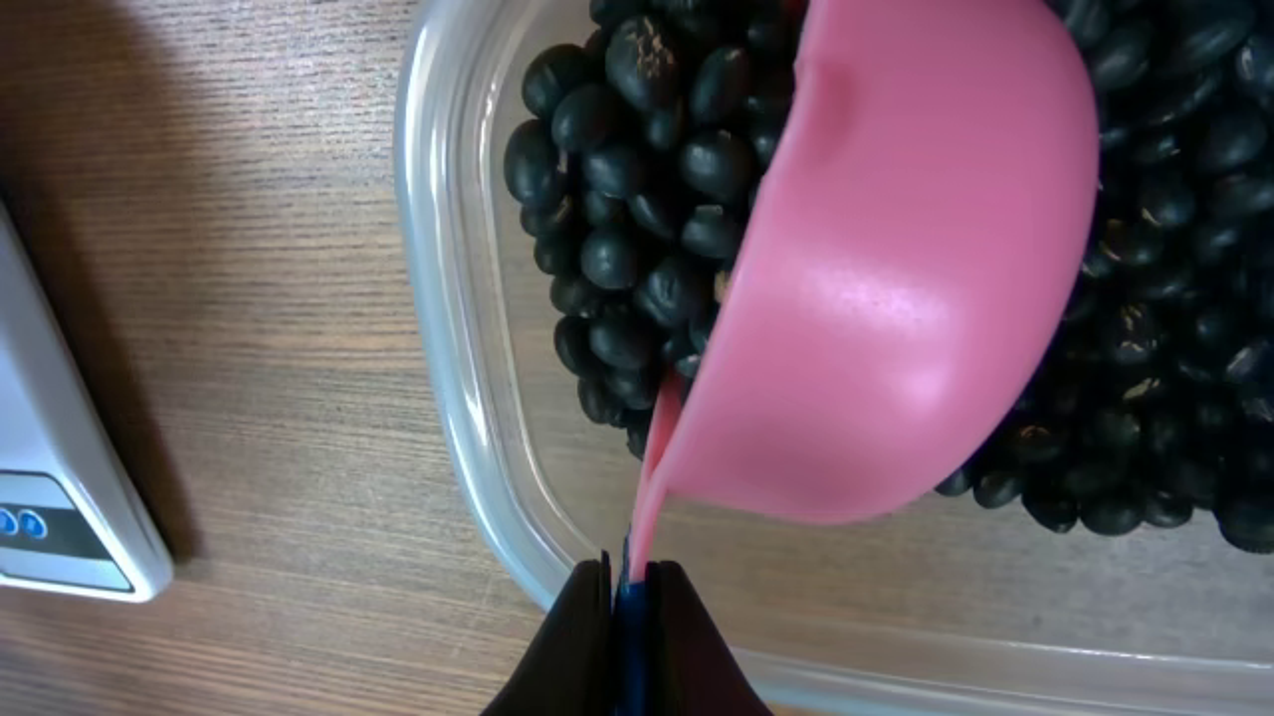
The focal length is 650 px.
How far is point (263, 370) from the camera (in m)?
0.198
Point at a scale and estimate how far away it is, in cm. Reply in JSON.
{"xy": [82, 545], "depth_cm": 22.1}
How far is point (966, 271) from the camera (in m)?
0.073
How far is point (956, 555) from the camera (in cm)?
16.6
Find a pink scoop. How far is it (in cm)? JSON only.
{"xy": [908, 267], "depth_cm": 7.3}
